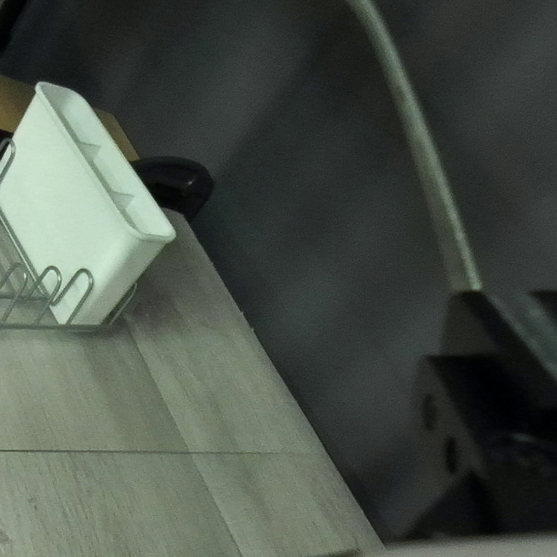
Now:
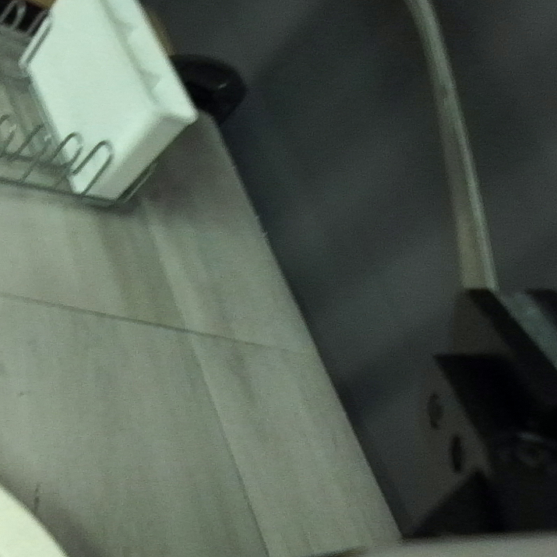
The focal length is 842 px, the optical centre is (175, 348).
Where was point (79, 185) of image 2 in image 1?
[61, 316]
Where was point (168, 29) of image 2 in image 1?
[129, 135]
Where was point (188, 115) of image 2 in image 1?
[167, 233]
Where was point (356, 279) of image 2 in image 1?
[353, 365]
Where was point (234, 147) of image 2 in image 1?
[209, 243]
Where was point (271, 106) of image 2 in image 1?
[243, 197]
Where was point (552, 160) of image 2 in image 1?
[539, 230]
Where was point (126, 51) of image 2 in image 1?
[95, 176]
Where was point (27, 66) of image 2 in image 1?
out of view
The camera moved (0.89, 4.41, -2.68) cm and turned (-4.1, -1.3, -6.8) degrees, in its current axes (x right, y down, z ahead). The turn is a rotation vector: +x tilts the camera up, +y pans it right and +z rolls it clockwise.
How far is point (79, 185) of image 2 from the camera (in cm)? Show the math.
In image 1: (61, 316)
Lens distortion: small
Without the rotation = (61, 316) rotated by (4.1, 1.3, 6.8) degrees = (88, 243)
Shift in y = 243 − 185 = 58 px
Pixels from centre = 243 − 348 = -105 px
Depth = (focal length × move down − pixels from centre × move ahead) ÷ shift = (842 × 4.41 − (-105) × (-2.68)) ÷ 58 = (3713.22 − 281.4) ÷ 58 = 3431.82 ÷ 58 = 59.2 cm
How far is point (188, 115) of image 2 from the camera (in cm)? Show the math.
In image 1: (167, 233)
Lens distortion: small
Without the rotation = (167, 233) rotated by (4.1, 1.3, 6.8) degrees = (204, 172)
Shift in y = 172 − 115 = 57 px
Pixels from centre = 172 − 348 = -176 px
Depth = (focal length × move down − pixels from centre × move ahead) ÷ shift = (842 × 4.41 − (-176) × (-2.68)) ÷ 57 = (3713.22 − 471.68) ÷ 57 = 3241.54 ÷ 57 = 56.9 cm
